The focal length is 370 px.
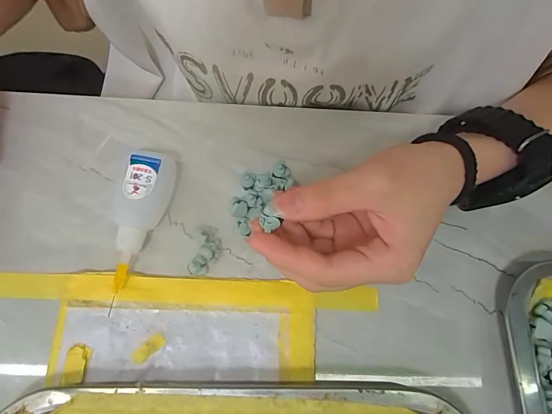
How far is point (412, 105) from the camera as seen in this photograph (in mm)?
299

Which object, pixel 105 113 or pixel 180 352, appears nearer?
pixel 180 352

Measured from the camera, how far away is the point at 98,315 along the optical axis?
225mm

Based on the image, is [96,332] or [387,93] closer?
[96,332]

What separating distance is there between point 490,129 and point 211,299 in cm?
19.3

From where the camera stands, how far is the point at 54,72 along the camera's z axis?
674mm

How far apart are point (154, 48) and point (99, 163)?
159mm

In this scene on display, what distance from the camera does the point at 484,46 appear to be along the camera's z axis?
0.806ft

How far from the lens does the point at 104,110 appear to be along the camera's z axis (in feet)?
0.904

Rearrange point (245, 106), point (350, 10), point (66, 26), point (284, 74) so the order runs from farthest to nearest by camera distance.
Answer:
point (66, 26) → point (245, 106) → point (284, 74) → point (350, 10)

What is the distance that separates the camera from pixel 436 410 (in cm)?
20.1

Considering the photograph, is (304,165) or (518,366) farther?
(304,165)

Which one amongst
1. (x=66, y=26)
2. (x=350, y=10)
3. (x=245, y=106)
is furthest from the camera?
(x=66, y=26)

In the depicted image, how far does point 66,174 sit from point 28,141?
0.133ft

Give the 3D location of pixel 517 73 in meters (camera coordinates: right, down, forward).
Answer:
(0.169, -0.093, 0.260)

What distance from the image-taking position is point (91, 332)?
0.221 m

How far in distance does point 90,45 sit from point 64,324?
2.102ft

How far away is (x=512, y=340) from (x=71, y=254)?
0.274 meters

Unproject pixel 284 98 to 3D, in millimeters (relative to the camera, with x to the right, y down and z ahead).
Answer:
(7, -80, 277)

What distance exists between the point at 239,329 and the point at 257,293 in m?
0.024

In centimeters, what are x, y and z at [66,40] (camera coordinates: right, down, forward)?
(-38.0, -30.3, 67.6)

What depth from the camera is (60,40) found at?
0.671 meters

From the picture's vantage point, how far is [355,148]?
0.276m
